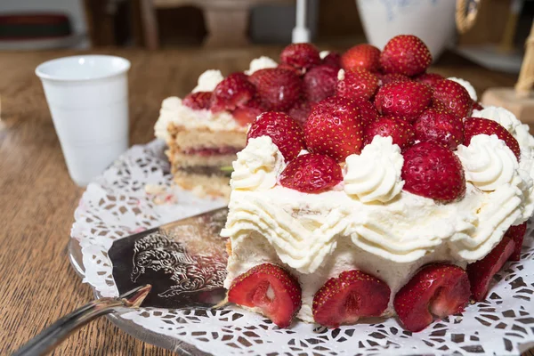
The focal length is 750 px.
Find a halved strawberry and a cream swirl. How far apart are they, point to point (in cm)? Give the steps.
Halved strawberry: pixel (432, 295), depth ≈ 34.0 cm
Cream swirl: pixel (375, 172), depth ≈ 33.8 cm
Difference across the image ≈ 6.2 cm
Depth difference = 34.0 − 33.8 = 0.2 cm
Distance = √(difference across the image² + depth difference²) = √(6.2² + 0.2²) = 6.2 cm
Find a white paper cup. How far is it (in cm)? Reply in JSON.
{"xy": [88, 110], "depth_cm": 46.8}
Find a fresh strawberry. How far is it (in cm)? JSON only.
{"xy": [350, 298], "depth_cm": 34.3}
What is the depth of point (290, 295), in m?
0.341
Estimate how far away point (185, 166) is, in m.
0.512
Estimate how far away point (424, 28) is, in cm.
65.8
